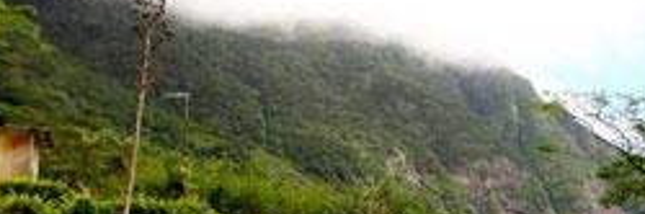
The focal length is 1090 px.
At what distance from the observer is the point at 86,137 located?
45973 mm

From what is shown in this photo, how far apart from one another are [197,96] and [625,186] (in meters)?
47.6

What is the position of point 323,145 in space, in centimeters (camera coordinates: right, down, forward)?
(11, 270, 7579)

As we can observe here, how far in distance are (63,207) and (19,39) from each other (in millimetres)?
44538

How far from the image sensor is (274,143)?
72822 mm

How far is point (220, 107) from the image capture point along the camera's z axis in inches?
2985

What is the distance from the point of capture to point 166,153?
52.9 metres

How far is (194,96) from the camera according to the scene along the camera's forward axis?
7656 cm

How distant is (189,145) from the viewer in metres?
62.2

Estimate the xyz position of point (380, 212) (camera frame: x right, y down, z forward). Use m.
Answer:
(1.84, 3.36, 34.49)

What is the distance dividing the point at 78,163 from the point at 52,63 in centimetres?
2574

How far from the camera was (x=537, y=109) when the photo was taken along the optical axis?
37693mm

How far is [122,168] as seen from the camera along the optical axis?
4376 cm

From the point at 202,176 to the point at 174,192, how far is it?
2176 millimetres

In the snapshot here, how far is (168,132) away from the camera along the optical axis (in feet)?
208

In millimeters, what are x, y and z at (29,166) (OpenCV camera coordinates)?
(-11626, 2379, 44006)

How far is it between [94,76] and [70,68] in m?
1.74
